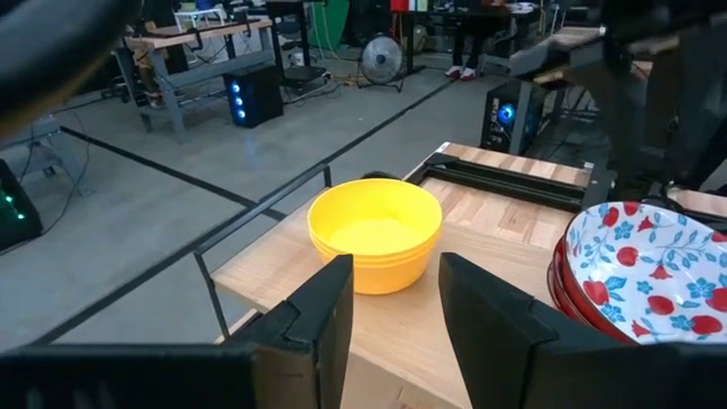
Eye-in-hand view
Is the spot at pixel (253, 147) farther from the camera than the spot at pixel (259, 63)?

No.

distance from camera to the spot at pixel (456, 22)? Answer in feet. Reply in plain English.

The distance between the camera and the spot at pixel (456, 22) comes out to 13.9 feet.

The spot at pixel (320, 327) further away than the spot at pixel (191, 94)?

No.

Does the spot at pixel (218, 170) appear closer to the camera than the spot at pixel (290, 88) in this picture?

Yes.

Tell me how far it is between the spot at pixel (191, 94) and the spot at pixel (320, 327). Answer in feet. Reply in plain English.

The direct distance between the spot at pixel (191, 94) and the spot at pixel (320, 327) works out to 13.2 feet.

Based on this photo, what's the distance between the spot at pixel (290, 88) and the spot at pixel (456, 22)? Answer in feet. Reply in plain English.

Taking depth into account, the spot at pixel (290, 88) and the spot at pixel (456, 22) are 6.7 feet apart.

how far away is the spot at pixel (259, 63) from the spot at pixel (253, 147)
Answer in feet. Reply in plain English.

Between the spot at pixel (253, 147) and the spot at pixel (259, 63), the distance is 3.4 feet.

